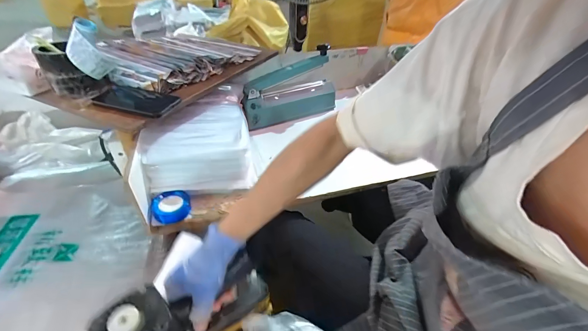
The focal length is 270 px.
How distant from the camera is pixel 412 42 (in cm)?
100.9

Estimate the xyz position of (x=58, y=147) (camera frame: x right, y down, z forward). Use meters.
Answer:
(-0.963, -0.075, 1.103)

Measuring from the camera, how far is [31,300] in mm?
538

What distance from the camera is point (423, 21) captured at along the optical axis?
1.012 m

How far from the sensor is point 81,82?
58.1cm

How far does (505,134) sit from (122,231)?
77.0cm

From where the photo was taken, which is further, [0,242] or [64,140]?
[64,140]

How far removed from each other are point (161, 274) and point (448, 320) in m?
0.403

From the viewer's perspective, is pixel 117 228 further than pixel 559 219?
Yes

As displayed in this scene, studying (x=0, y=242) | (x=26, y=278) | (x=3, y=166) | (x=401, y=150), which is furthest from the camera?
(x=3, y=166)

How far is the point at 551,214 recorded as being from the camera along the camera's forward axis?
171 millimetres

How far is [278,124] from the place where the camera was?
0.801 m

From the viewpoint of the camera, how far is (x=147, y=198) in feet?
1.714

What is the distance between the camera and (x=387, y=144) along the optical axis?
293 mm

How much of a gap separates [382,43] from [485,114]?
37.79 inches

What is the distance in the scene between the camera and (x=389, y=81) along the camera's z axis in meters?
0.273

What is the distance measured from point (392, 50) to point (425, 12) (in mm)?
198

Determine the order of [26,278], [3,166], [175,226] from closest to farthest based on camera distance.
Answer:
[175,226], [26,278], [3,166]

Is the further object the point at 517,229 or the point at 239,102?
the point at 239,102

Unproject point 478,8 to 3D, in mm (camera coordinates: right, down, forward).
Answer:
(136, -115, 199)

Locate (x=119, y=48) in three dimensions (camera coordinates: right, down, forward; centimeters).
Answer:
(-46.8, -31.5, 72.6)

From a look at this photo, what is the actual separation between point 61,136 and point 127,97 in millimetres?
766

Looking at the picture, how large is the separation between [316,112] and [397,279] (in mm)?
564
